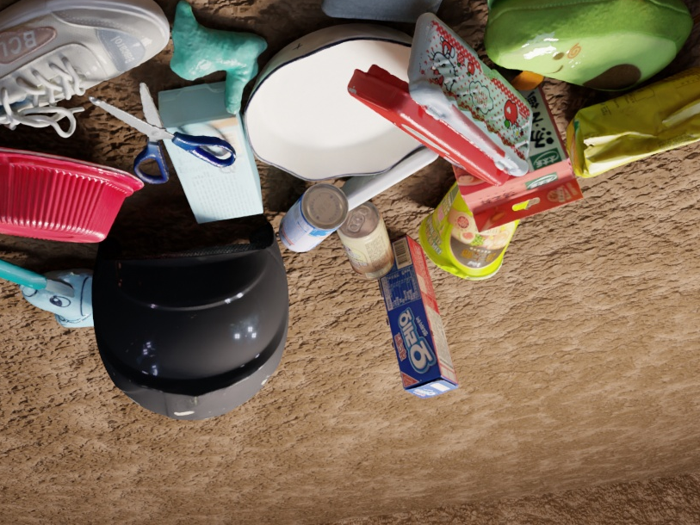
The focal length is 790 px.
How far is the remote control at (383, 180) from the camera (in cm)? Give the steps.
Opposite edges: (346, 198), (430, 150)
True size across the view ≈ 10.8 cm
Size in pixels = √((430 − 346)² + (198 − 150)²) = 97 px
Depth = focal length × true size / size in pixels = 790 × 10.8 / 97 = 88.0 cm
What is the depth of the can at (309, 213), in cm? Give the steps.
Opposite edges: (340, 189), (286, 248)
True size across the view ≈ 9.2 cm
Size in pixels = √((340 − 286)² + (248 − 189)²) = 80 px
Depth = focal length × true size / size in pixels = 790 × 9.2 / 80 = 90.8 cm
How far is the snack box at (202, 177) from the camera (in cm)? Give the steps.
Opposite edges: (186, 86), (234, 218)
True size across the view ≈ 14.3 cm
Size in pixels = √((234 − 186)² + (218 − 86)²) = 140 px
Depth = focal length × true size / size in pixels = 790 × 14.3 / 140 = 80.7 cm
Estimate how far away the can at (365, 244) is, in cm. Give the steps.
Opposite edges: (353, 209), (381, 276)
True size across the view ≈ 9.2 cm
Size in pixels = √((381 − 353)² + (276 − 209)²) = 73 px
Depth = focal length × true size / size in pixels = 790 × 9.2 / 73 = 99.6 cm
